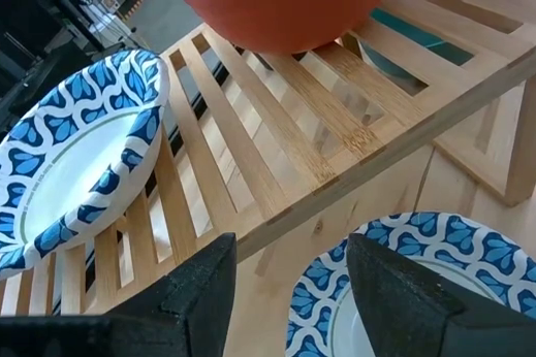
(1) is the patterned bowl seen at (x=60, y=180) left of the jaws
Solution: yes
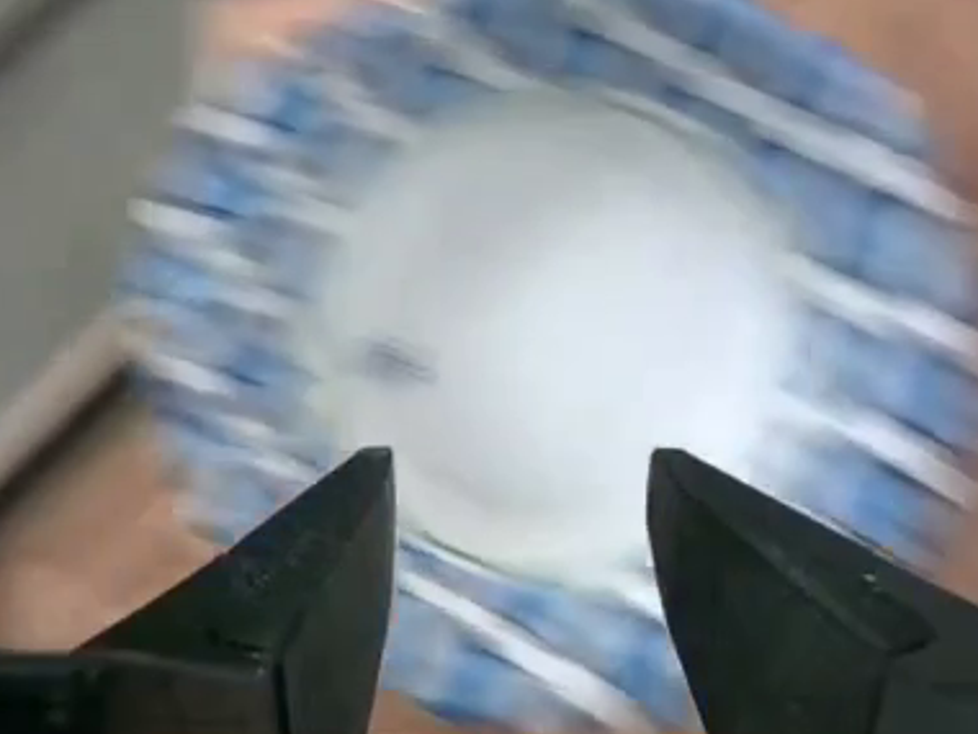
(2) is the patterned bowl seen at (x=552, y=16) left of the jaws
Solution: no
